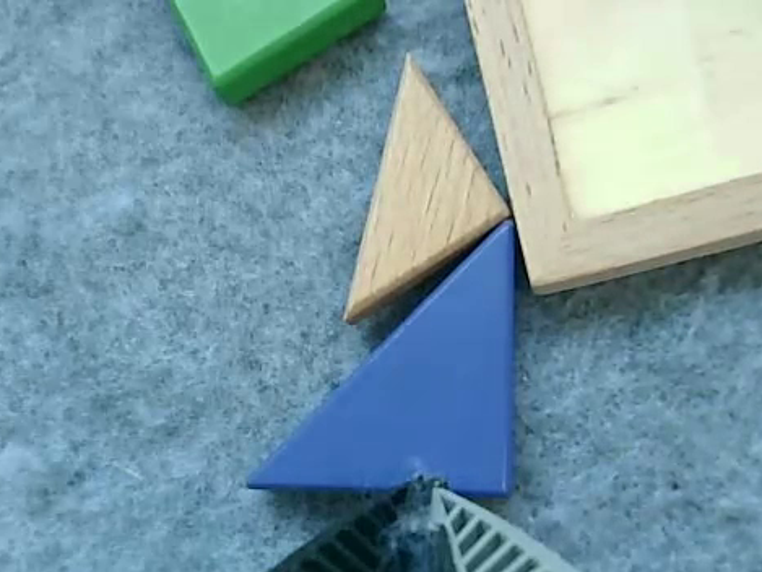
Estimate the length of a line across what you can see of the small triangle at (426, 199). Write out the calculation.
Physical size ≈ 2.4 cm
Edges: (374, 187), (506, 219)
Apparent size = √((506 − 374)² + (219 − 187)²) = 136 px
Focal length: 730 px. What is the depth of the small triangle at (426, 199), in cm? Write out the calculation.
Distance = focal length × physical size ÷ apparent size = 730 × 2.4 ÷ 136 = 12.9 cm
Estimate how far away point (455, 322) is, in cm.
12.2
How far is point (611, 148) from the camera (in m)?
0.126
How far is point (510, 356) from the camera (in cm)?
12.3
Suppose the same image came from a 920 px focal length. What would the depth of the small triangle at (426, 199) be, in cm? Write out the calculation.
Distance = focal length × physical size ÷ apparent size = 920 × 2.4 ÷ 136 = 16.2 cm
